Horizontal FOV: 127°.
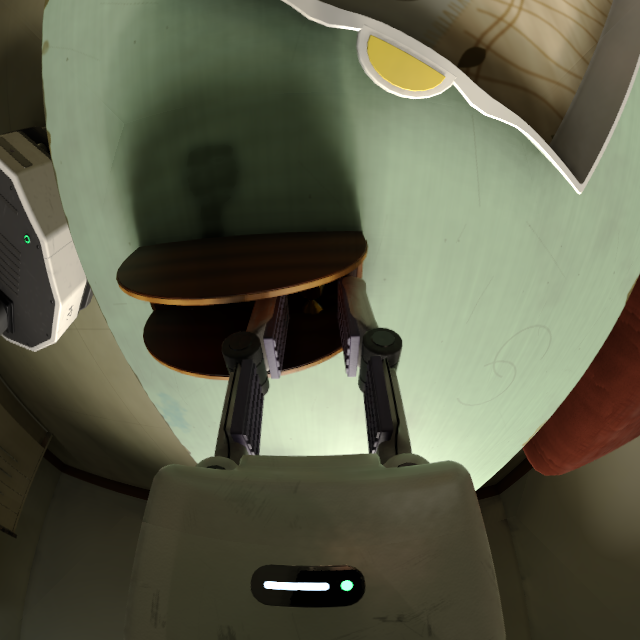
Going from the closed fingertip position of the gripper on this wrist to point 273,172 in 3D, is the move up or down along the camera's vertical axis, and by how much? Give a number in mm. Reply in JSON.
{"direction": "up", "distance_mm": 73}

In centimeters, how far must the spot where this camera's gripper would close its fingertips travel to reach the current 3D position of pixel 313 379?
10.5

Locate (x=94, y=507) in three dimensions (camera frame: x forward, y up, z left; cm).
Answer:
(162.5, -166.2, 199.9)

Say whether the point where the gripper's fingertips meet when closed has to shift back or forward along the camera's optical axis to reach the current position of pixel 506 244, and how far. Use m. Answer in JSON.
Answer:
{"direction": "forward", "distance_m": 0.020}

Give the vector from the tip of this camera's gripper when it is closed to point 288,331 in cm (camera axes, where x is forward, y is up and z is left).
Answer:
(1.9, -0.8, 1.4)

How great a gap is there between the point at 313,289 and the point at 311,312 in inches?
0.67

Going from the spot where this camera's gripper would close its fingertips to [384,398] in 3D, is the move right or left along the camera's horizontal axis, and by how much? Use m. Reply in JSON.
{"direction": "right", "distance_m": 0.023}

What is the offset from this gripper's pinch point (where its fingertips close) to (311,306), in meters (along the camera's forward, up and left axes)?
(0.029, 0.006, 0.001)

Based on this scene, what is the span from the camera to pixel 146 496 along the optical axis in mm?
1818

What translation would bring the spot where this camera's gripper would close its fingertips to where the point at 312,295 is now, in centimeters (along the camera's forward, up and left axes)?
(2.2, 1.1, 0.1)

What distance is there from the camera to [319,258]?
126 millimetres

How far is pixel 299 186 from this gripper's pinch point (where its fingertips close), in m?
0.067

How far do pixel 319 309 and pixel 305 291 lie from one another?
1.7cm

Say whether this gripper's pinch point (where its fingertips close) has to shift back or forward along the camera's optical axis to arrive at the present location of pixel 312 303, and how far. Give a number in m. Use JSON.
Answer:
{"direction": "forward", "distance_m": 0.029}

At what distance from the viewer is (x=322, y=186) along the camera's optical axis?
13.9cm

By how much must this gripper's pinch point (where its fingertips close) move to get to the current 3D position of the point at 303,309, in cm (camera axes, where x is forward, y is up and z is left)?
(3.2, 0.4, 0.6)

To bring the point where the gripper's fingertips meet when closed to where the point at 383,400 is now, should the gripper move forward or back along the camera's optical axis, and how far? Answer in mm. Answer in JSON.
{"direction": "back", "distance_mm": 54}

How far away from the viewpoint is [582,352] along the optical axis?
22.3 centimetres

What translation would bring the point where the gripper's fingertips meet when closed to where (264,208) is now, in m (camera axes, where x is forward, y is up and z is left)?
(0.009, 0.058, 0.026)
